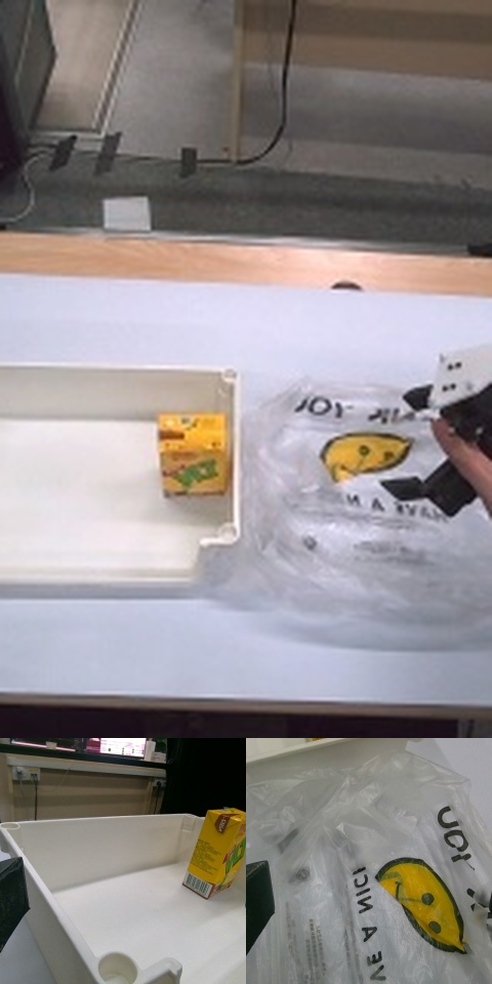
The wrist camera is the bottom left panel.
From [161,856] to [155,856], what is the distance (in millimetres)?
15

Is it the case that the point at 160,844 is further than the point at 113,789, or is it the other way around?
the point at 113,789

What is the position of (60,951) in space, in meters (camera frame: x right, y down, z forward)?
(-0.035, 0.051, 0.123)

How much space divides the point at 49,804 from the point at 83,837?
141.8cm

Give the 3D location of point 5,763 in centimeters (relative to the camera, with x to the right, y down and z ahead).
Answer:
(-72.8, -60.7, 134.0)

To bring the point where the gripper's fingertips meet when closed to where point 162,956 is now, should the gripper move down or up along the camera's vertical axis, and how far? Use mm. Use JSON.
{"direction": "down", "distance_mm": 85}

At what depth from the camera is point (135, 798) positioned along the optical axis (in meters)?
1.892

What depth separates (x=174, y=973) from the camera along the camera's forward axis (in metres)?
0.092

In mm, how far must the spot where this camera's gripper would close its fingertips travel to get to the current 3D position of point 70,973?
67

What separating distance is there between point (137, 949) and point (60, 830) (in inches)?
5.79

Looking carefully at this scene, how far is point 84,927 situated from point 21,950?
61 mm

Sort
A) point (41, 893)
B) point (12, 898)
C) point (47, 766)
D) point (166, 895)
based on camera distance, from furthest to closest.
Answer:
point (47, 766) > point (166, 895) > point (41, 893) > point (12, 898)

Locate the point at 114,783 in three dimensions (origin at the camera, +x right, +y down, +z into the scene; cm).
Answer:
(-7.0, -60.1, 172.5)

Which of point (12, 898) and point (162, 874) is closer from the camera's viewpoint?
point (12, 898)

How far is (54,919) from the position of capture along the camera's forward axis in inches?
4.49

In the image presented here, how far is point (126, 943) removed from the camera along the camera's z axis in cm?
21.2

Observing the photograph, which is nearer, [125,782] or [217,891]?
[217,891]

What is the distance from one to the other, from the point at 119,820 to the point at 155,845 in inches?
3.29

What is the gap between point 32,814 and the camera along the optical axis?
1.526 meters

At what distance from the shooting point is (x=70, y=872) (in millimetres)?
271

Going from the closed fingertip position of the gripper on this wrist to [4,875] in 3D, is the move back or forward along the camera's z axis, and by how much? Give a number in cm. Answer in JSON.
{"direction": "back", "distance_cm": 3.7}

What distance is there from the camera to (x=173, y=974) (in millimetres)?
92

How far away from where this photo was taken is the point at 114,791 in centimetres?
175.5

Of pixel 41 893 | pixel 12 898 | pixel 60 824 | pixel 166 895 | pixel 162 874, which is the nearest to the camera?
pixel 12 898

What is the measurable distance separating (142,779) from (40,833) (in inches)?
68.94

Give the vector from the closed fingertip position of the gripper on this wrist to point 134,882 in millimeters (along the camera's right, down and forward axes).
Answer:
(11, 27, 197)

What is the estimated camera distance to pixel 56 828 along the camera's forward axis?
0.240 metres
